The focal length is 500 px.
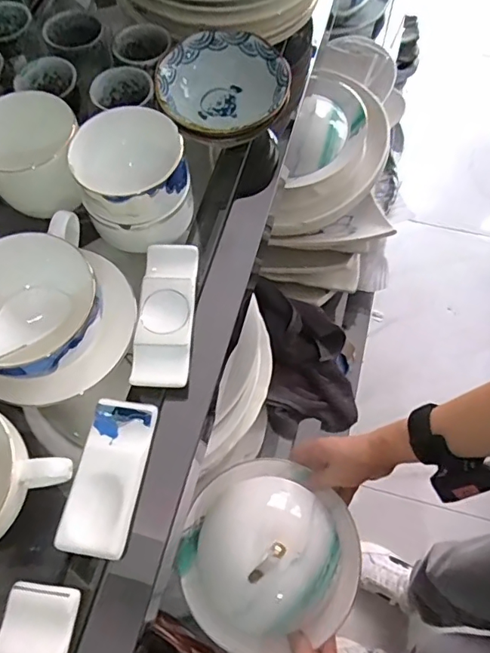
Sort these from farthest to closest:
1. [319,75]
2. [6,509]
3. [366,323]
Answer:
1. [366,323]
2. [319,75]
3. [6,509]

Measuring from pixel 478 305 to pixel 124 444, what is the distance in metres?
1.308

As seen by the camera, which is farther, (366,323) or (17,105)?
(366,323)

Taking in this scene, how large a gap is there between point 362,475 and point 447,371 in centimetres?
93.2

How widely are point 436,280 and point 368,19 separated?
2.323 ft

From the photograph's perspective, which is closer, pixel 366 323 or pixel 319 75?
pixel 319 75

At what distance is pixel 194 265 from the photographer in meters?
0.340

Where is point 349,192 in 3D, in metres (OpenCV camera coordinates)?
(0.129, -0.165, 0.606)

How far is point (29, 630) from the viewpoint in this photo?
0.258 meters

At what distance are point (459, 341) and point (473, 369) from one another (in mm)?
84

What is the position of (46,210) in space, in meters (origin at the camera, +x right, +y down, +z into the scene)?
(-0.143, -0.084, 0.355)

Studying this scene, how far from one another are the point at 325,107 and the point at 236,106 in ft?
0.795

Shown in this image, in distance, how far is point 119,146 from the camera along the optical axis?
0.340 m

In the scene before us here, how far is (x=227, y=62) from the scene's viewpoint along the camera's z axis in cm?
39.7

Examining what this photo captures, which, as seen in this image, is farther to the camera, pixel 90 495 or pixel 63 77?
pixel 63 77

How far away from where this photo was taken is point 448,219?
206.6 centimetres

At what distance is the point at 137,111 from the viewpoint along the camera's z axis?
0.330 m

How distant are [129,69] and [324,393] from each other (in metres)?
0.447

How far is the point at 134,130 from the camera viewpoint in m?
0.337

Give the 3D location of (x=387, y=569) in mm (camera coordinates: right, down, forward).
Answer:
(302, 514, 1061)

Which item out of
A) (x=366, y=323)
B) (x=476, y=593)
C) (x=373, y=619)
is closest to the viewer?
(x=476, y=593)

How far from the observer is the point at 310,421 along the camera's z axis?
26.27 inches

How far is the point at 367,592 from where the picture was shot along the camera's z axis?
3.542 ft
